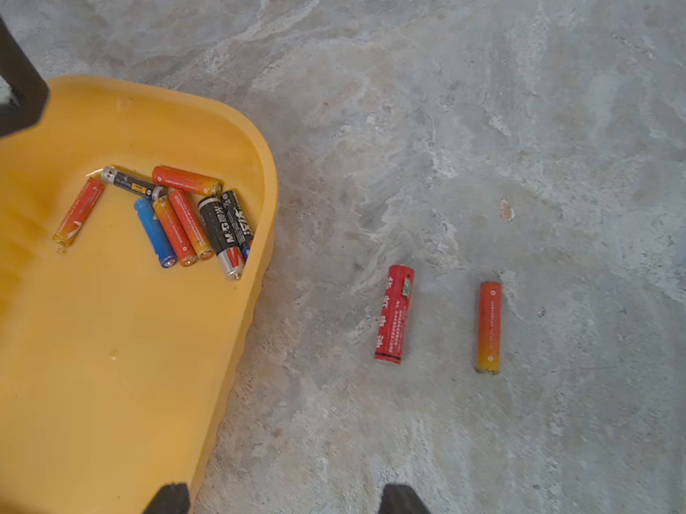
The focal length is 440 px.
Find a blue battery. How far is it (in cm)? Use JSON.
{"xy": [146, 214], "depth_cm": 26.8}
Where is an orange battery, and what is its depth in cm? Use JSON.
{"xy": [168, 176], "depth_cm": 27.3}
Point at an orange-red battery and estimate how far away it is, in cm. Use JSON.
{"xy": [76, 217], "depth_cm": 27.8}
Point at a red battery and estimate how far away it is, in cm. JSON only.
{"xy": [396, 299], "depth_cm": 23.2}
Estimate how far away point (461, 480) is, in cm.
21.5
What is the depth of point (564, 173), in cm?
25.2
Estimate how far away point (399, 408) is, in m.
0.23
